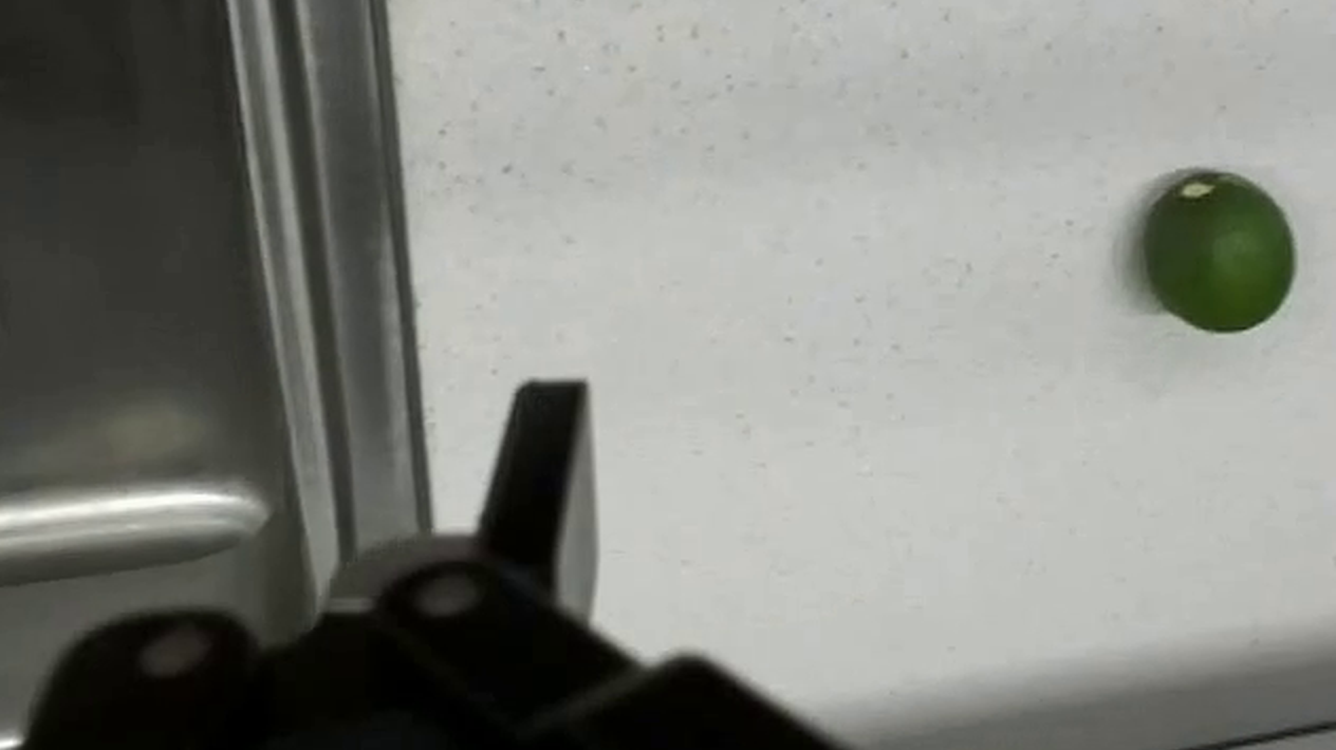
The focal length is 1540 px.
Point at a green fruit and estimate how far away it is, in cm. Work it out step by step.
Pixel: (1222, 250)
Edge pixels: (1134, 251), (1296, 251)
Apparent span = 1296 - 1134 = 162 px
True span ~ 6.1 cm
Distance = focal length * true span / apparent span = 1540 * 6.1 / 162 = 58.0 cm
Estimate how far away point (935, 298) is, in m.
0.623
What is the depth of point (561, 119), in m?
0.547
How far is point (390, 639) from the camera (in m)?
0.109
